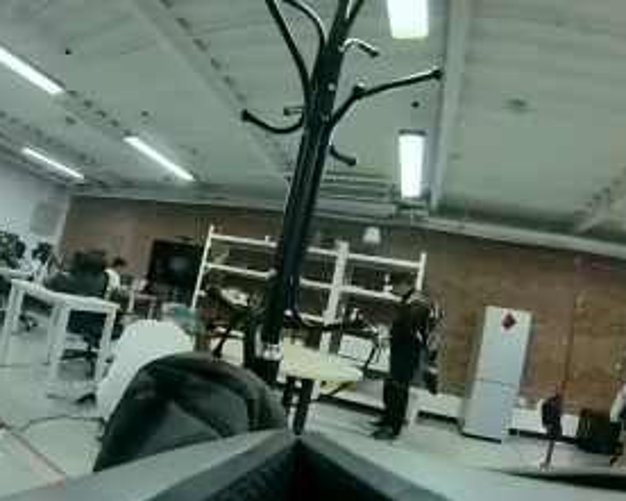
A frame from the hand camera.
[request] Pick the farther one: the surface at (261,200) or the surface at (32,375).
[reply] surface at (261,200)
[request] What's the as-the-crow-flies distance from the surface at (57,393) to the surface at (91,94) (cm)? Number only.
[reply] 302
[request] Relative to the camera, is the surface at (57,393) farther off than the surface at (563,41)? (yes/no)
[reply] yes
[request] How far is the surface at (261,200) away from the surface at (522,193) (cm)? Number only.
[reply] 328
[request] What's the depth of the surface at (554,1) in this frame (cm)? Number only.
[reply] 140
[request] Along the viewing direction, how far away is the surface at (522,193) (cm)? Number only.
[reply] 364
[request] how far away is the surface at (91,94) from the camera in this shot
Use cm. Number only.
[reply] 312
